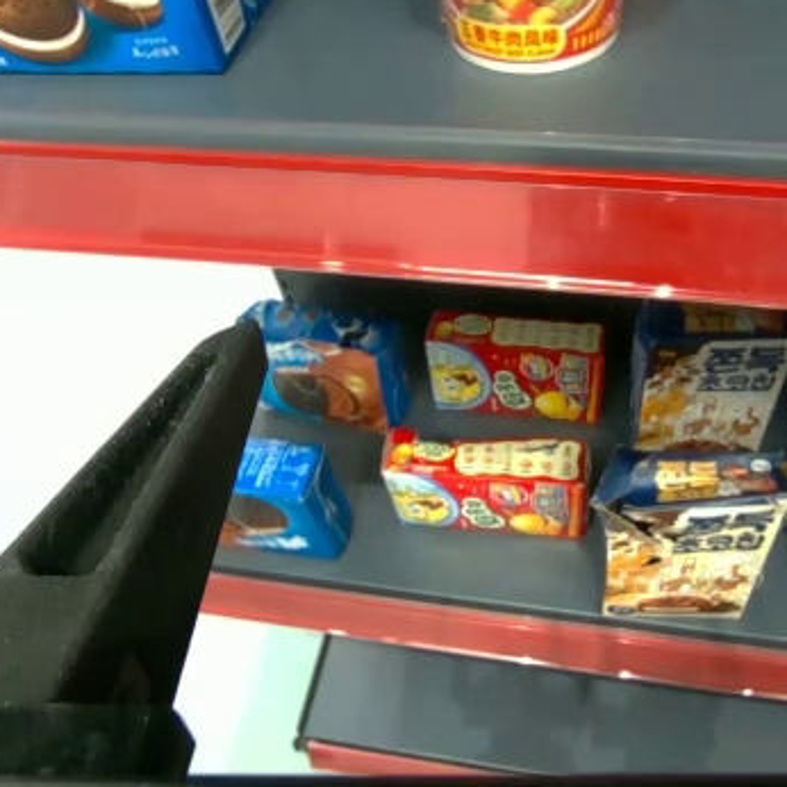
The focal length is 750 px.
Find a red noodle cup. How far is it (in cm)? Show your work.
Pixel: (533, 19)
Edges: (446, 21), (617, 21)
Size in pixels = 617 - 446 = 171 px
Physical size ≈ 5.9 cm
Distance from the camera = focal length · physical size / size in pixels = 750 · 5.9 / 171 = 25.9 cm
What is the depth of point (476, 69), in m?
0.26
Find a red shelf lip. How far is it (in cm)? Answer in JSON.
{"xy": [751, 672], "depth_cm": 53.4}
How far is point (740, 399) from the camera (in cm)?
54.5
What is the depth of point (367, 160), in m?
0.24
